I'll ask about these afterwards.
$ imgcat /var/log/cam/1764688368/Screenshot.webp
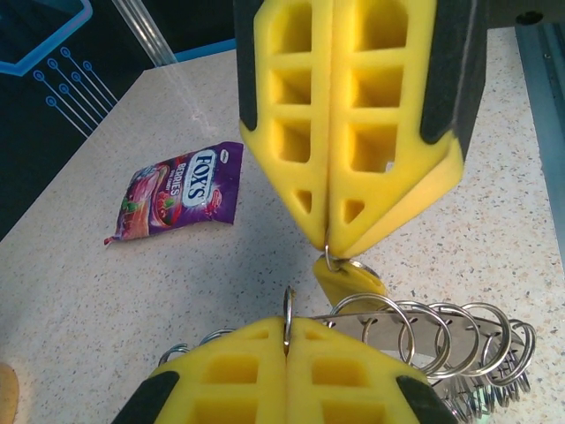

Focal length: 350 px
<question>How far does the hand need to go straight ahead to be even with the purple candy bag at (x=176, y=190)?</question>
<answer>Around 29.7 centimetres forward.</answer>
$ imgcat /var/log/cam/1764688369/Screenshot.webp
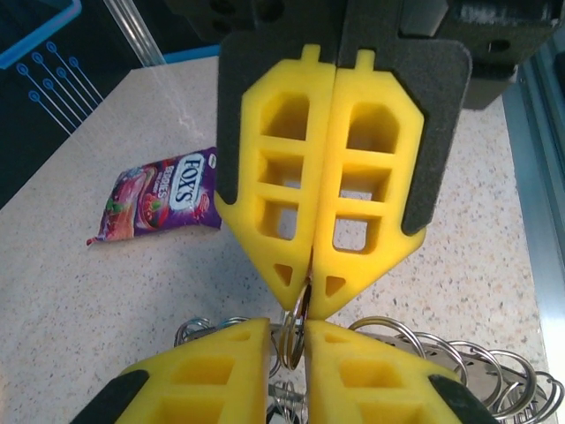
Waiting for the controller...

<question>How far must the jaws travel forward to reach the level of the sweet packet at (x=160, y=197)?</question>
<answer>Approx. 29.0 centimetres.</answer>
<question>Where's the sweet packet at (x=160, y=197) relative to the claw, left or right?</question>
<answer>My answer: left.</answer>
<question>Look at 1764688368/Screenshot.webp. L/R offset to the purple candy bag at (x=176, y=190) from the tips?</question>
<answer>I'd say 12.9 centimetres to the left.</answer>
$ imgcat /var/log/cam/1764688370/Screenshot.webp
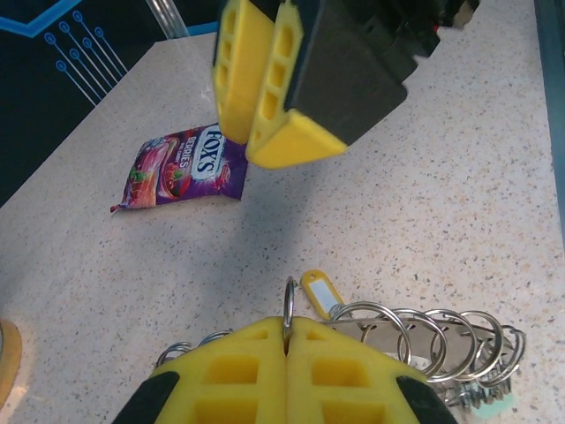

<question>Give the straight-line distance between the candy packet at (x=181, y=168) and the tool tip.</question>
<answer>It measures 33.7 centimetres.</answer>
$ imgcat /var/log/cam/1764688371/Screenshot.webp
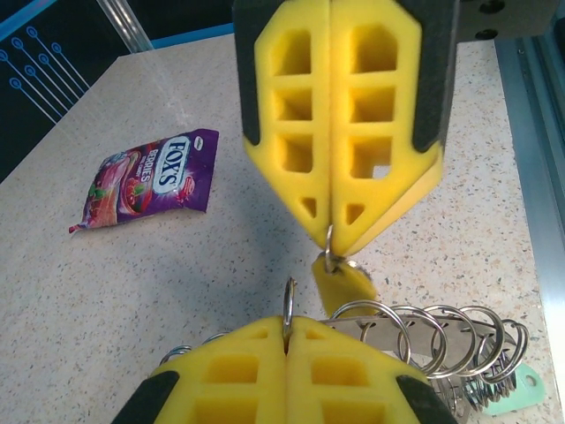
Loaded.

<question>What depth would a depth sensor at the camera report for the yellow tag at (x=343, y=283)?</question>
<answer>Somewhere near 10.9 centimetres.</answer>
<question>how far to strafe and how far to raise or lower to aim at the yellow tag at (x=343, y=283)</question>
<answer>Approximately 1.8 centimetres to the right and 0.3 centimetres up.</answer>
